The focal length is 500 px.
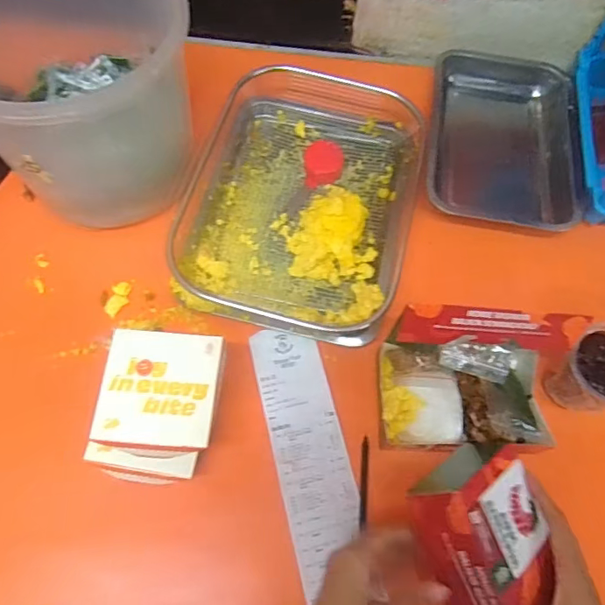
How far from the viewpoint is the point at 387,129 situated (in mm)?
723

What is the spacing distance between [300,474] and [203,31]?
716 mm

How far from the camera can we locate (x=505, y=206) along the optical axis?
70.9cm

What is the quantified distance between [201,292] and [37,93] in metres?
0.369

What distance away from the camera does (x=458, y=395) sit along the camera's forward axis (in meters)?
0.551

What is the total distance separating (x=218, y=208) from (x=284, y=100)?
20.5 centimetres

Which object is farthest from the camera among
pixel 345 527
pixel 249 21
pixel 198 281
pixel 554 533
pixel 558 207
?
pixel 249 21

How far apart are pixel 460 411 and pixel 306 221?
303 mm

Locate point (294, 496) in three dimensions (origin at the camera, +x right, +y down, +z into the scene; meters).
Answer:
(-0.009, 0.207, 0.539)

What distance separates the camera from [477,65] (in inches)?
31.39

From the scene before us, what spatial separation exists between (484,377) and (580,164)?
40.2 cm

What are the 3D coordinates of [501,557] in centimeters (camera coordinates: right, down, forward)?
(15.8, 20.2, 40.3)

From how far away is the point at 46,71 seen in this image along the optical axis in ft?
2.096

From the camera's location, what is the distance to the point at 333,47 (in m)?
0.825

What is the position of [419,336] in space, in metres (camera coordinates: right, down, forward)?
(0.113, 0.033, 0.481)

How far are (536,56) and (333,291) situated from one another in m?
0.577

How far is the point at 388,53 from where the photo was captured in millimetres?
833

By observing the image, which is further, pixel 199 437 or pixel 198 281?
pixel 198 281

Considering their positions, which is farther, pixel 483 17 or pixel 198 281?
pixel 483 17

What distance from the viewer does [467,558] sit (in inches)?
15.75

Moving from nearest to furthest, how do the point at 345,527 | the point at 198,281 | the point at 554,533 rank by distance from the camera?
the point at 554,533
the point at 345,527
the point at 198,281

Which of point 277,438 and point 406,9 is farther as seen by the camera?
point 406,9

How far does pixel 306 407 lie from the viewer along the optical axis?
22.69 inches
